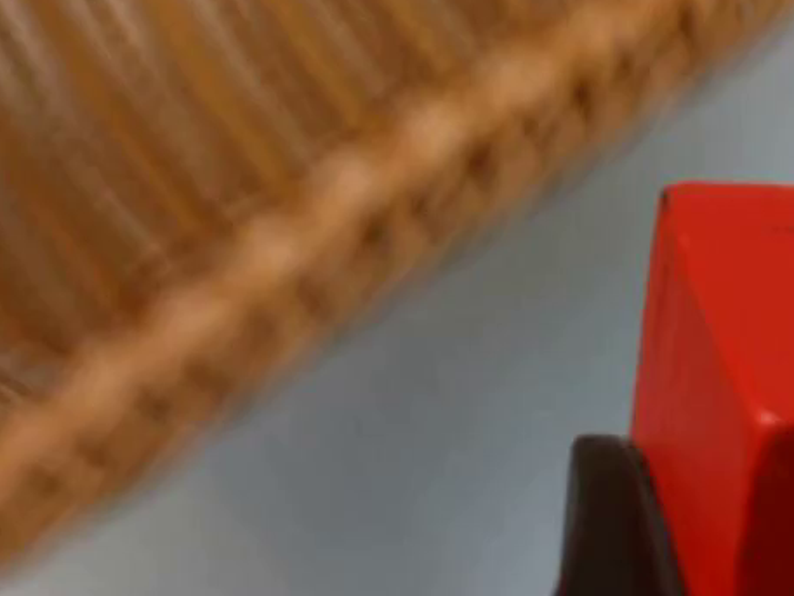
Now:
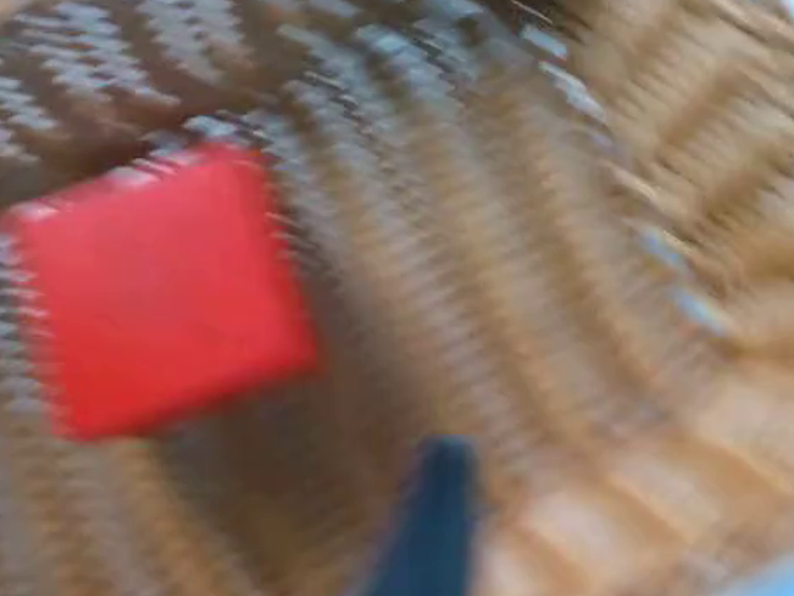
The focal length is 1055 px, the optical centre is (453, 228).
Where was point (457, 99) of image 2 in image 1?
out of view
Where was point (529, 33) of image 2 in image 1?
out of view
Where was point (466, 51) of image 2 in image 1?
out of view
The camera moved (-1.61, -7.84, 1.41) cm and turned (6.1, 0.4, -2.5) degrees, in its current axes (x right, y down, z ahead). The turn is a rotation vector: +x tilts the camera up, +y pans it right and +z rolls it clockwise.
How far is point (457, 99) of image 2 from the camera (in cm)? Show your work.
Match in image 1: out of view, so can't triangulate
Estimated depth ≈ 34.2 cm
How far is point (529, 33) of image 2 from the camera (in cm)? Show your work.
Match in image 1: out of view, so can't triangulate
Estimated depth ≈ 34.7 cm
